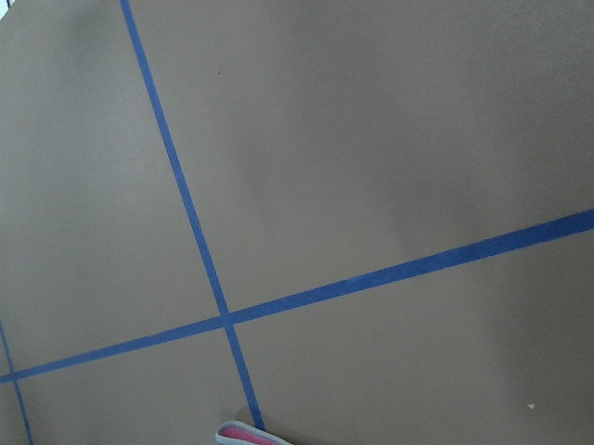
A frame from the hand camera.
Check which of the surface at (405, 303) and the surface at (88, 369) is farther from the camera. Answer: The surface at (88, 369).
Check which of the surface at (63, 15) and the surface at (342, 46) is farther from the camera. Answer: The surface at (63, 15).
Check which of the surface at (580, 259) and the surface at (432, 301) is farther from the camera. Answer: The surface at (432, 301).
